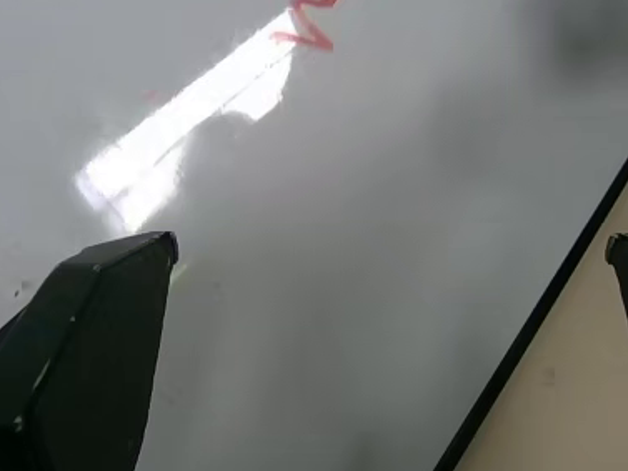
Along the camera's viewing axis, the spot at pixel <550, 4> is 0.21 m out.
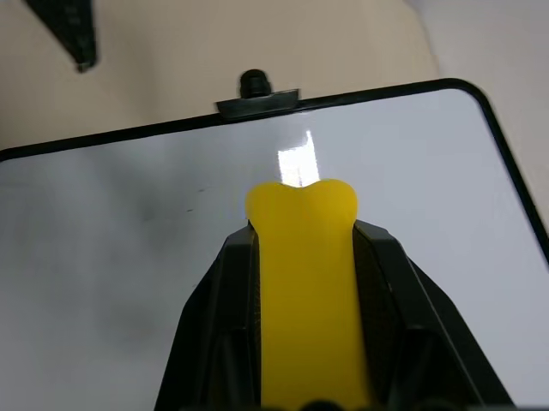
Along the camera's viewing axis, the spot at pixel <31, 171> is 0.12 m out.
